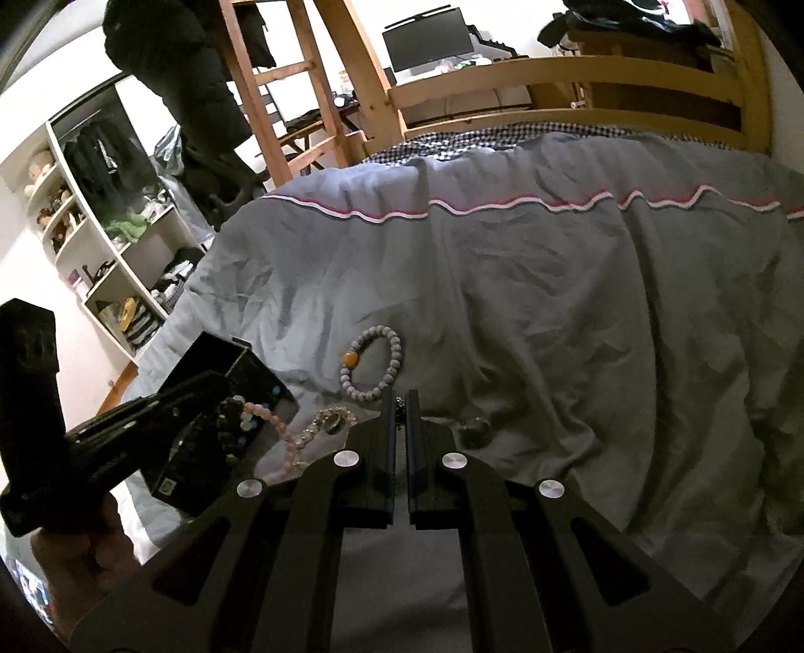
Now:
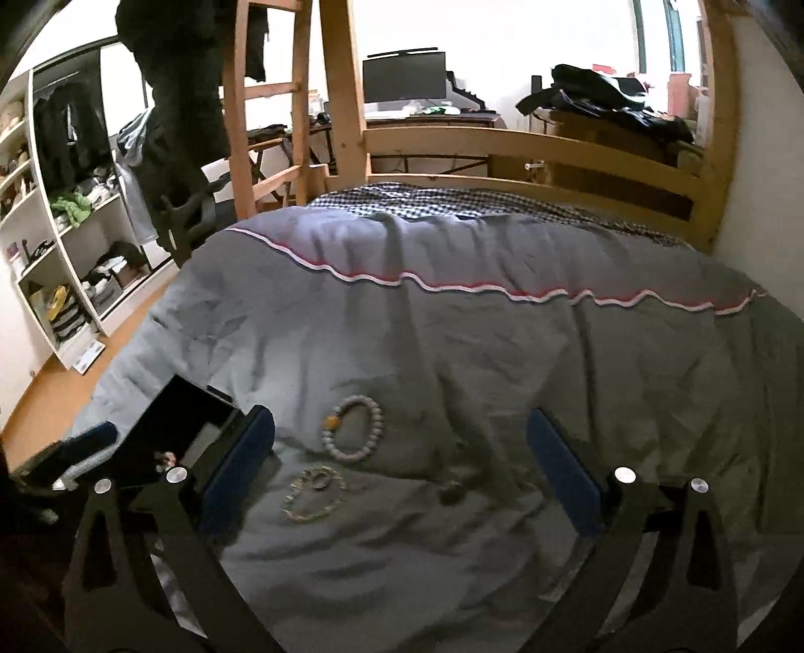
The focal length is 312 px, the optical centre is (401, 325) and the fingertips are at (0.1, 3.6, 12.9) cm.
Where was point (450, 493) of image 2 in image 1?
[474, 434]
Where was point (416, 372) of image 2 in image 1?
[436, 292]
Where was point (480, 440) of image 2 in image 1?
[513, 364]
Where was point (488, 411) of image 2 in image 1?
[523, 328]
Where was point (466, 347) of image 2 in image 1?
[496, 261]
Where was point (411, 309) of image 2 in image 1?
[433, 229]
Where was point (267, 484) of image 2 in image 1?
[284, 431]
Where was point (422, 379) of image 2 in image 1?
[443, 299]
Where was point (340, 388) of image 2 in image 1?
[361, 322]
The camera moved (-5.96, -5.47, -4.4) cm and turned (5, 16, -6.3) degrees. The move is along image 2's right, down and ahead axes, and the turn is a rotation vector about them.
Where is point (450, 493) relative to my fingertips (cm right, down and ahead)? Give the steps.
In image 1: (474, 434)
Lens distortion: large, but it mostly cancels out here
With the camera's turn undone = (474, 434) rotated by (-5, -16, 6.3) degrees = (373, 466)
Parallax in x = 373 - 450 = -77 px
Pixels from centre = 373 - 401 = -28 px
Depth = (focal length × move right - pixels from centre × move ahead) / parallax = (312 × (-5.96) - (-28) × (-4.4)) / (-77) = (-1859.52 - 123.2) / (-77) = -1982.72 / (-77) = 25.7 cm
Right of the camera ≈ 4.5 cm
Down from the camera ≈ 15.6 cm
From the fingertips = (right, down, depth) - fingertips = (4.5, 15.6, 25.7) - (0.1, 3.6, 12.9) = (4.4, 12.0, 12.8) cm
Between the fingers? no
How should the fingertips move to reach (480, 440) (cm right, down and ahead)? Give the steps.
In image 1: (513, 364)
Lens distortion: small
With the camera's turn undone = (513, 364) rotated by (-5, -16, 6.3) degrees = (416, 396)
Parallax in x = 416 - 480 = -64 px
Pixels from centre = 416 - 401 = 15 px
Depth = (focal length × move right - pixels from centre × move ahead) / parallax = (312 × (-5.96) - 15 × (-4.4)) / (-64) = (-1859.52 - (-66)) / (-64) = -1793.52 / (-64) = 28.0 cm
Right of the camera ≈ 7.6 cm
Down from the camera ≈ 11.2 cm
From the fingertips = (right, down, depth) - fingertips = (7.6, 11.2, 28.0) - (0.1, 3.6, 12.9) = (7.5, 7.6, 15.1) cm
Between the fingers? no
